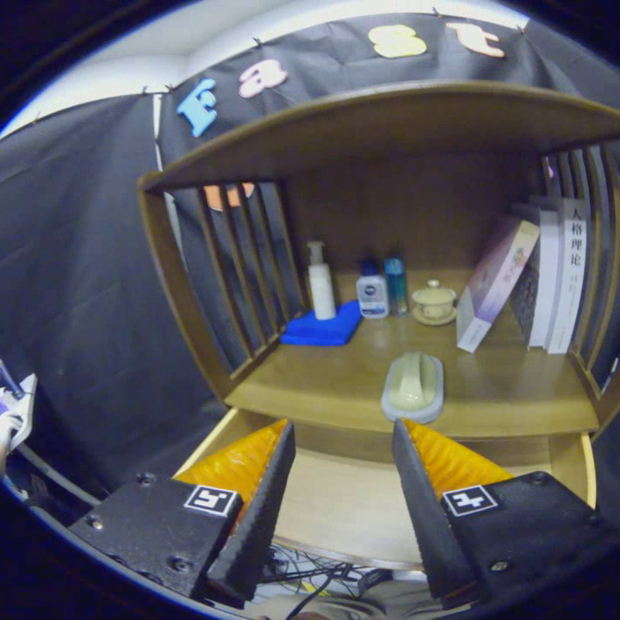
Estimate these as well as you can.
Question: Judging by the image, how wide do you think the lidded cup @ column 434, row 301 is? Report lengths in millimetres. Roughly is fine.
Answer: roughly 83 millimeters

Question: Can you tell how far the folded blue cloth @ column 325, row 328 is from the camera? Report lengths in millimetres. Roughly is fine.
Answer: roughly 531 millimeters

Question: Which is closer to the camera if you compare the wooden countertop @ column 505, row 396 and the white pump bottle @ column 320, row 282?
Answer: the wooden countertop

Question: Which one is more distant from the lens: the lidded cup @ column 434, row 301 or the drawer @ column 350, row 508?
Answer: the lidded cup

